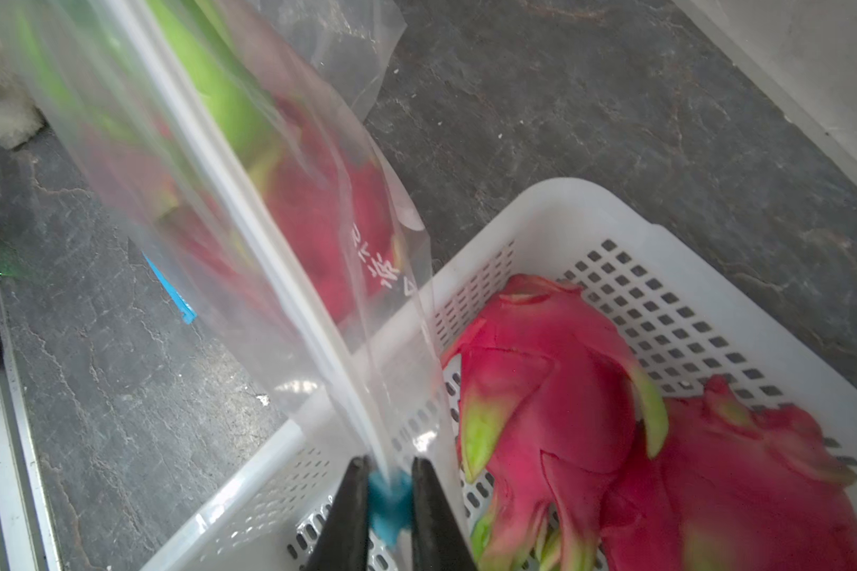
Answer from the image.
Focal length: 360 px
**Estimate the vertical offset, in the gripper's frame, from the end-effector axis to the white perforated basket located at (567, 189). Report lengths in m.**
up 0.036 m

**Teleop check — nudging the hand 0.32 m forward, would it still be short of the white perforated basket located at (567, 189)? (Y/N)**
N

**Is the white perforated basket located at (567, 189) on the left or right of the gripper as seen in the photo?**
right

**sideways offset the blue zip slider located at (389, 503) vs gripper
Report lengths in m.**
left 0.002 m

